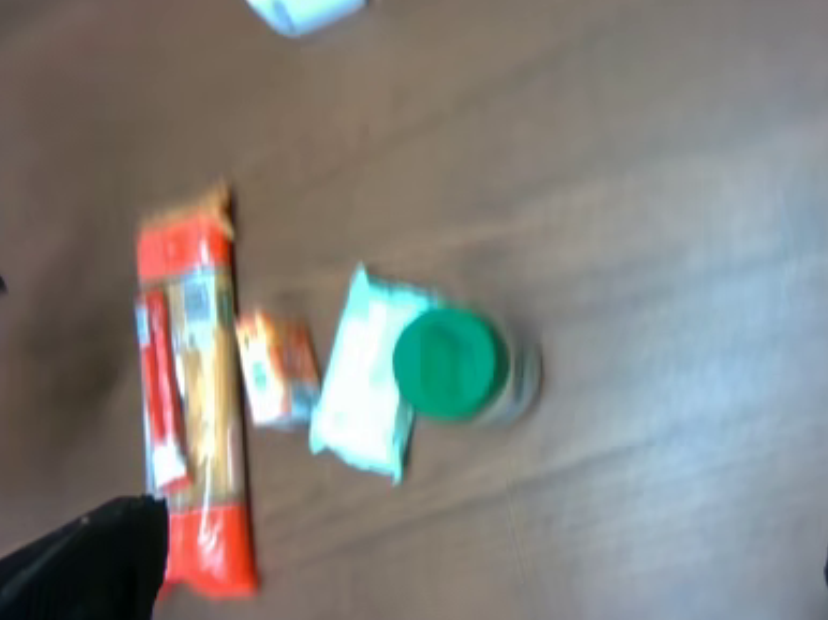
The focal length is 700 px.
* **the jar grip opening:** 6.1 cm
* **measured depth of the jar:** 39.0 cm
